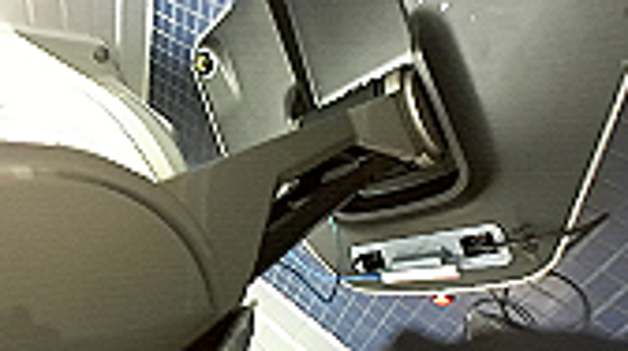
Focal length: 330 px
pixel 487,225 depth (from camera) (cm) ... 41.8
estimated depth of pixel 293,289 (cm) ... 116.4
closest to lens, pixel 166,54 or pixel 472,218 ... pixel 472,218
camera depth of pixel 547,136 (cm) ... 35.0
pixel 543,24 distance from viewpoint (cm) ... 32.4
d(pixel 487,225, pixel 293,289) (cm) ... 86.3
